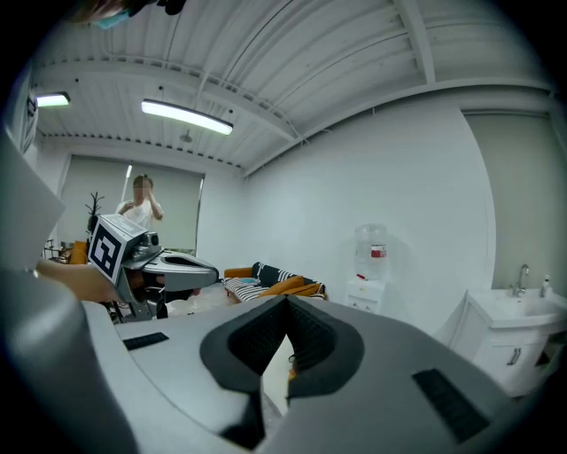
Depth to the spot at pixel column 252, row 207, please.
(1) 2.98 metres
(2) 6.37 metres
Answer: 1
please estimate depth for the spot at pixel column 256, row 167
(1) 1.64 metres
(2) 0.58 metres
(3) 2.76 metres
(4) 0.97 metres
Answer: 3
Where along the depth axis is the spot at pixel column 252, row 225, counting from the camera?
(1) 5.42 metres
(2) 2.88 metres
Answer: 2
